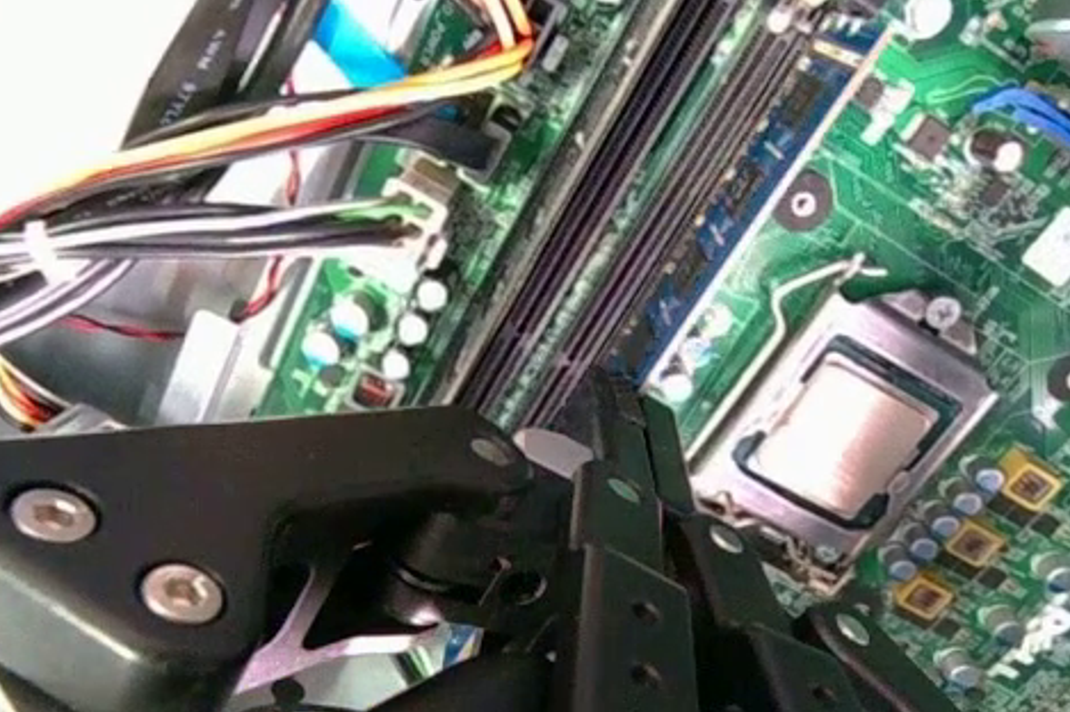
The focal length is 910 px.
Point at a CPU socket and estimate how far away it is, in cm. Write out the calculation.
Pixel: (865, 400)
Endpoints: (762, 523), (928, 329)
Apparent size = sqrt((928 - 762)^2 + (523 - 329)^2) = 255 px
Real size ≈ 5.7 cm
Distance = focal length * real size / apparent size = 910 * 5.7 / 255 = 20.3 cm
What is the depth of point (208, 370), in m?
0.211
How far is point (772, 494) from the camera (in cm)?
21.0
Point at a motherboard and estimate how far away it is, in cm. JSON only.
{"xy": [918, 217], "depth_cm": 18.2}
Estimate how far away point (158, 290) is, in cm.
21.3
